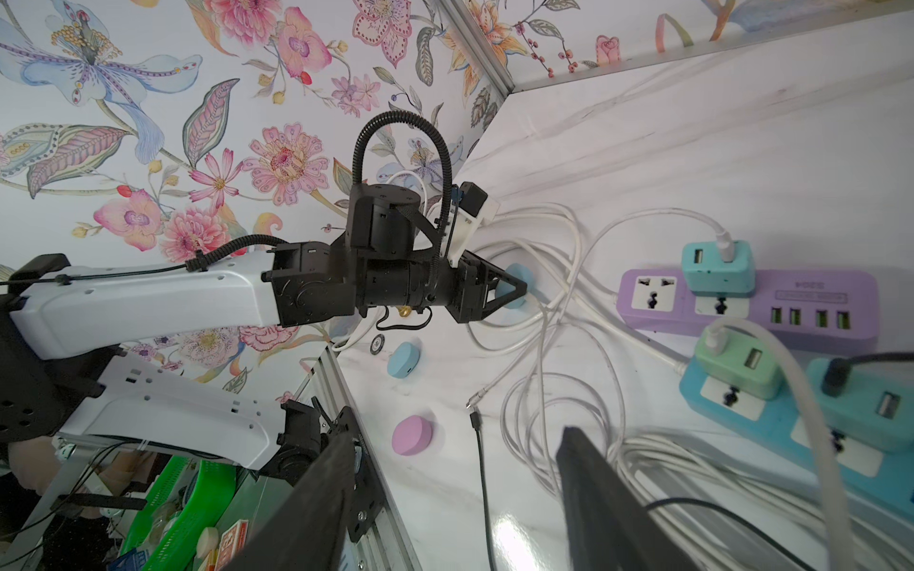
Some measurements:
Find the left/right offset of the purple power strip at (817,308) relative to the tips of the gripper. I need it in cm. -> About 25.8 centimetres to the right.
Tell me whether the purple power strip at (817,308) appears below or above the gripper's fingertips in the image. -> In the image, the purple power strip at (817,308) is above the gripper's fingertips.
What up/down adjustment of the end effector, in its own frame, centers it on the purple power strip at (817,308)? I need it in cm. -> It's 3.2 centimetres down.
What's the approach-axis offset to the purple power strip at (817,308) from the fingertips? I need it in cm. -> 12.9 centimetres from the fingertips.
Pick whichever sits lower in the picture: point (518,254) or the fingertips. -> The fingertips are lower in the picture.
